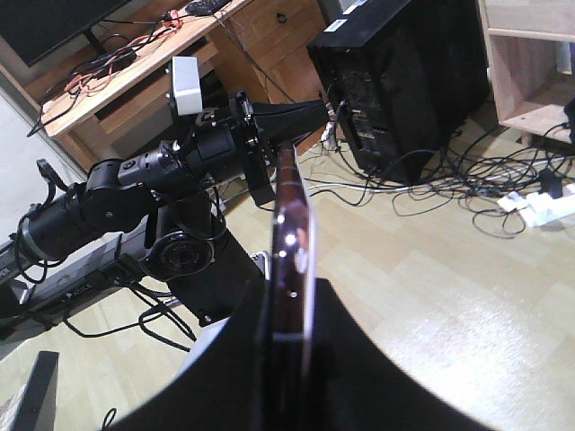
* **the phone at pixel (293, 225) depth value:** 0.10 metres
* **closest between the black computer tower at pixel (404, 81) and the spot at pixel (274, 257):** the spot at pixel (274, 257)
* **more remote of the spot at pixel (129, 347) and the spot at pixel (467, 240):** the spot at pixel (129, 347)
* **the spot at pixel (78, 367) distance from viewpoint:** 1.66 metres
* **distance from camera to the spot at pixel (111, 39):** 1.93 metres
